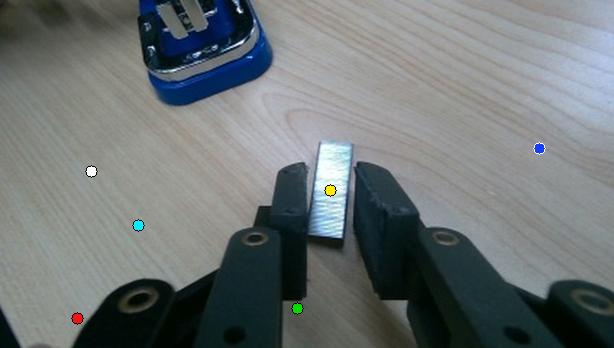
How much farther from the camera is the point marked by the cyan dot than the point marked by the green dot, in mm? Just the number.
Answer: 21
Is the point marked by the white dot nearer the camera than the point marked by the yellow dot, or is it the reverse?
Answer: point marked by the yellow dot
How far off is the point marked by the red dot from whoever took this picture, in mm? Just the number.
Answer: 109
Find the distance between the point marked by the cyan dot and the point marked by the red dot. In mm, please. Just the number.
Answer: 36
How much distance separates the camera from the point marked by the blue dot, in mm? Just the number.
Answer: 114
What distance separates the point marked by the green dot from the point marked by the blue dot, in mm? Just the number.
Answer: 103
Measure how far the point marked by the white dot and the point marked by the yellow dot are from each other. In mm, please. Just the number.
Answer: 108
